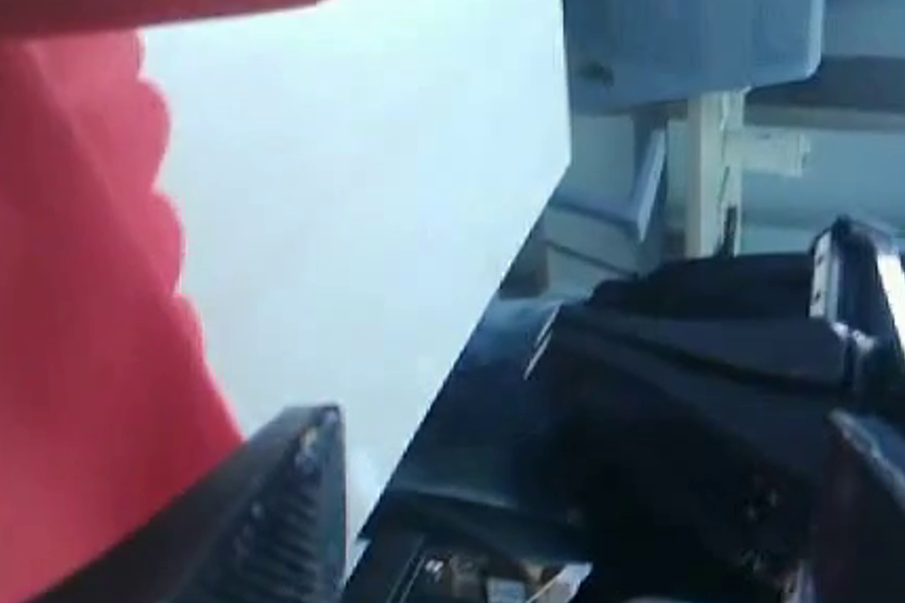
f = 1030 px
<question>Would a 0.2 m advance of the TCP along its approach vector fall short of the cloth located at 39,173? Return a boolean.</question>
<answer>false</answer>
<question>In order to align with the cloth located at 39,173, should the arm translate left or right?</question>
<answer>left</answer>
